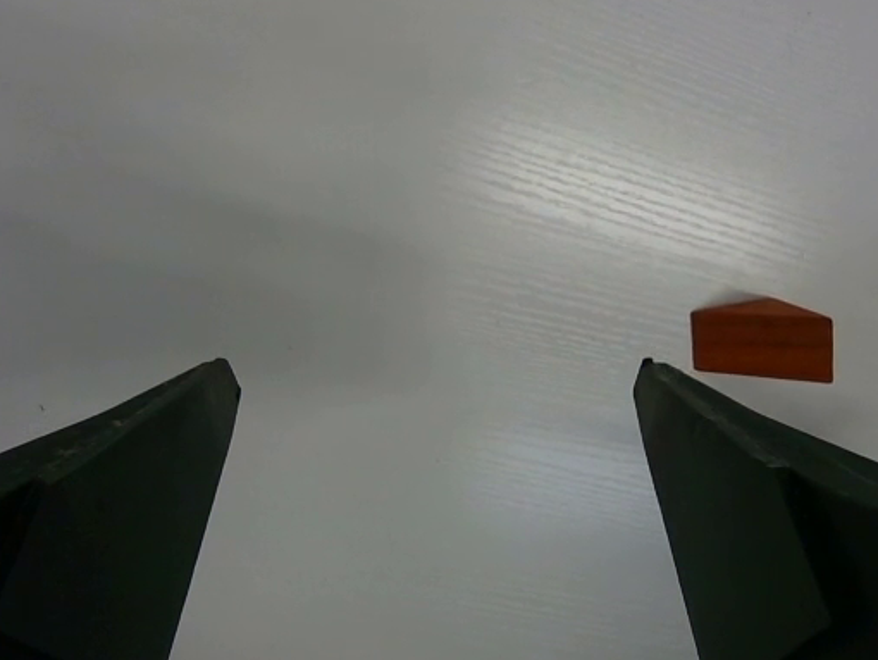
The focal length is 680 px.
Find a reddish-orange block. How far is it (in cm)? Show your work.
Location: (756, 338)
Opposite edges: (759, 376), (766, 299)
Apparent span = sqrt((766 - 759)**2 + (376 - 299)**2) = 77 px
True span ~ 3.5 cm
Depth = focal length * true span / apparent span = 680 * 3.5 / 77 = 30.9 cm
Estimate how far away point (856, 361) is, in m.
0.330
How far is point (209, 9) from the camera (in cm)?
26.1
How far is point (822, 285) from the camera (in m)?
0.319
